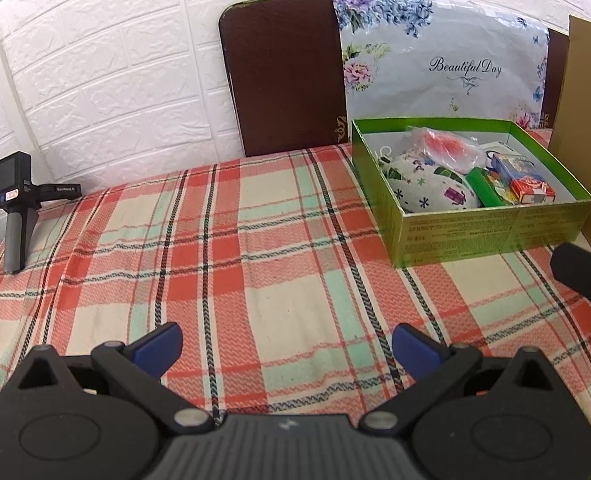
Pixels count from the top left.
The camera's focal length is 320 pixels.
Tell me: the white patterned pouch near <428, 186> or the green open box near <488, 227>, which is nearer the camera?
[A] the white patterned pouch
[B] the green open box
B
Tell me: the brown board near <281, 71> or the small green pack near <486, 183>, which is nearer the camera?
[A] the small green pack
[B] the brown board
A
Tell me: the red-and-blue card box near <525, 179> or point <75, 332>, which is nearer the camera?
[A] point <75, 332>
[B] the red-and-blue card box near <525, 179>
A
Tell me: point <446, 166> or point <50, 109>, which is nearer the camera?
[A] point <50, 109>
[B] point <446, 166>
B
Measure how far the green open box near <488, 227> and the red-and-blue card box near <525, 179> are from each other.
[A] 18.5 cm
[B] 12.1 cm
B
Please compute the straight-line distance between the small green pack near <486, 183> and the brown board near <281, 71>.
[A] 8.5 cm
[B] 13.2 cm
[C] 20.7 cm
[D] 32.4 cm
D
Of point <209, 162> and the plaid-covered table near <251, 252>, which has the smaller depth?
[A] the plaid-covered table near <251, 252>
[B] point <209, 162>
A
